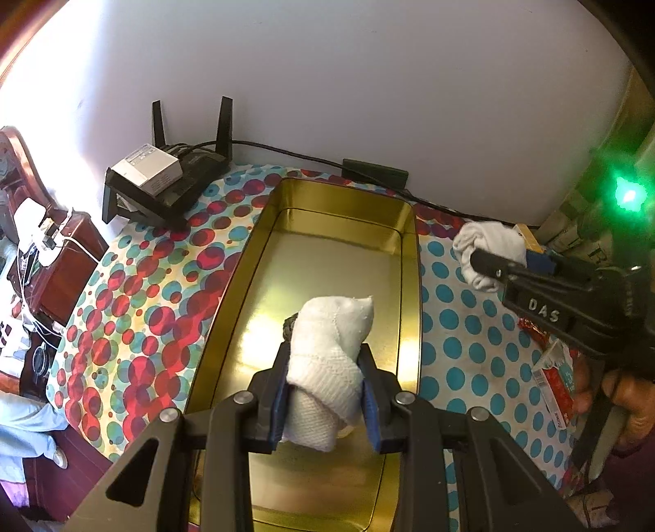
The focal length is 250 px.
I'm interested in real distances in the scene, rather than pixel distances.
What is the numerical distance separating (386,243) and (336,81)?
0.22 metres

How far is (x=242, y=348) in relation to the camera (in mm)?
211

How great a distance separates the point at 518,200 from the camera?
1.005 ft

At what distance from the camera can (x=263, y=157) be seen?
14.09 inches

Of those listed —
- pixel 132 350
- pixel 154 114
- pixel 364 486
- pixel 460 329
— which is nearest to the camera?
pixel 364 486

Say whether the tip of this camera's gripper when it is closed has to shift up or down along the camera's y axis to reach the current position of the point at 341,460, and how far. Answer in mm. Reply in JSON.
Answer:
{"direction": "down", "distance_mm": 111}

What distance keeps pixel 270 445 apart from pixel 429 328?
0.710ft

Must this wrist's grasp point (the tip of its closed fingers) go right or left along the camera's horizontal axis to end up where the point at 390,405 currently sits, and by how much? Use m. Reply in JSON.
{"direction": "right", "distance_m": 0.023}

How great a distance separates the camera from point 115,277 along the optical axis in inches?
9.27

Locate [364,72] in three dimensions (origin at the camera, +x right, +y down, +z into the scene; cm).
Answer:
(5.0, -26.0, 22.6)

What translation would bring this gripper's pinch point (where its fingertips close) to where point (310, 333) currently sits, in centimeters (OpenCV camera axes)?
(-0.5, -1.3, -2.4)

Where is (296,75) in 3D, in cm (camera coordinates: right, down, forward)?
(-3.5, -26.9, 24.3)

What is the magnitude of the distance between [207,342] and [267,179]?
0.26 meters

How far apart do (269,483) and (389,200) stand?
30.2 cm

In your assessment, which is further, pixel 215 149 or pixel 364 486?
pixel 215 149

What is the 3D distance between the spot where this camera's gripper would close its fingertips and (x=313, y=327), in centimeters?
2.7

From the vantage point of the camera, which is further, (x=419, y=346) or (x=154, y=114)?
(x=154, y=114)

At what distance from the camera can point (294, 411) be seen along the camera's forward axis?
9.1 cm

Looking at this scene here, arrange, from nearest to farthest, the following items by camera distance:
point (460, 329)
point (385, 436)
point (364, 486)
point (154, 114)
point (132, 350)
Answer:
point (385, 436) → point (364, 486) → point (132, 350) → point (460, 329) → point (154, 114)

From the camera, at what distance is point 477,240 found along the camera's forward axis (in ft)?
0.61

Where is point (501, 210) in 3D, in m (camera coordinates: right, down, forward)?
(0.301, -0.121, 0.333)

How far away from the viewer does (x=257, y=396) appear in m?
0.08

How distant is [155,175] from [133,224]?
93 mm

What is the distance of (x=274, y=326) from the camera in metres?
0.23

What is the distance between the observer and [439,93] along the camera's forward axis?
22.5 centimetres

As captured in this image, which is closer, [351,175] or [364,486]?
[364,486]

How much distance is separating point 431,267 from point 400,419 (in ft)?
0.80
